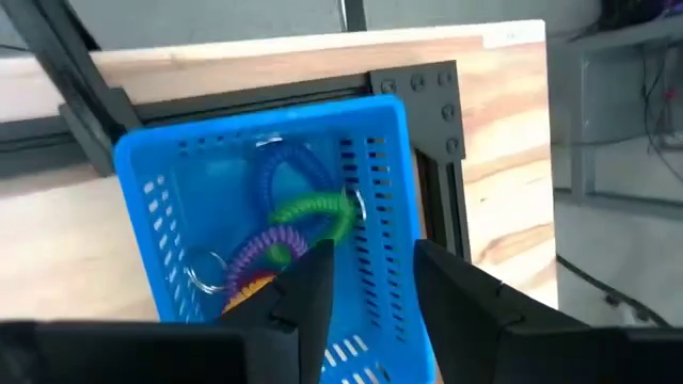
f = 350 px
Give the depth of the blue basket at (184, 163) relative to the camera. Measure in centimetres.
about 16.6 cm
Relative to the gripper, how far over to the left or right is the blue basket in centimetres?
8.6 cm to the left
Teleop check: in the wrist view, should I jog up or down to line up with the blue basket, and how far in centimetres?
1.1 cm up
